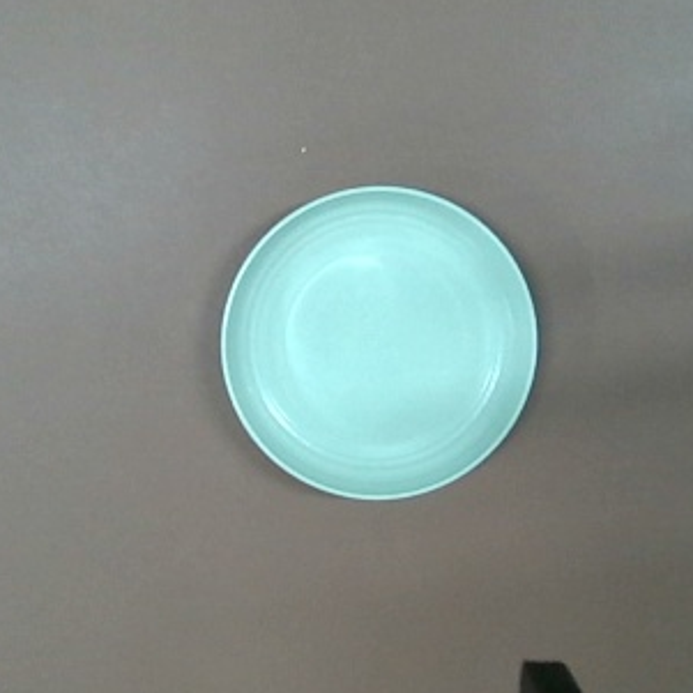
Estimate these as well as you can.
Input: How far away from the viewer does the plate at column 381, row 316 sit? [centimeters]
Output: 54.5 cm
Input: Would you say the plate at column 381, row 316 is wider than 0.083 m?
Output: yes
